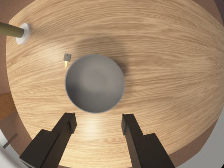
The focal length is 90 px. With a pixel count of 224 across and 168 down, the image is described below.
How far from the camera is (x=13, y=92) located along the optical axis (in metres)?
0.235

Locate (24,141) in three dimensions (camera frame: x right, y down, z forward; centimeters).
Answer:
(-217.1, 150.2, 111.6)

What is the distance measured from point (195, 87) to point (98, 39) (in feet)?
1.503

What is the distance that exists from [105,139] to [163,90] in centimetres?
28.2

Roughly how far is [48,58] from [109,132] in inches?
13.15

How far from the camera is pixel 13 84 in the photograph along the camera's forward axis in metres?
0.227

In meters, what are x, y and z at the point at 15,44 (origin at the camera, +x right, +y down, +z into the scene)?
(-0.413, -0.173, 0.188)

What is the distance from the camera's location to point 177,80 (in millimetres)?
270

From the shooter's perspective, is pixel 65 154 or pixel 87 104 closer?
pixel 87 104

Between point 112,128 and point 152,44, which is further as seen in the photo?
point 112,128

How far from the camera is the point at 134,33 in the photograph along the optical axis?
22.7cm

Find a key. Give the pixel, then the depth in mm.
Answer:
(67, 59), 228 mm

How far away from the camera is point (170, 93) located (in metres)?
0.279

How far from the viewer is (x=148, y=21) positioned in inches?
8.60

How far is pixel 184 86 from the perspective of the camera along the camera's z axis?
0.279 meters

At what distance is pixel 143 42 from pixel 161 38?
0.073m

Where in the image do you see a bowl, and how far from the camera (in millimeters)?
(94, 84), 249 millimeters

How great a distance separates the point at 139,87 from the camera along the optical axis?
26.4 centimetres
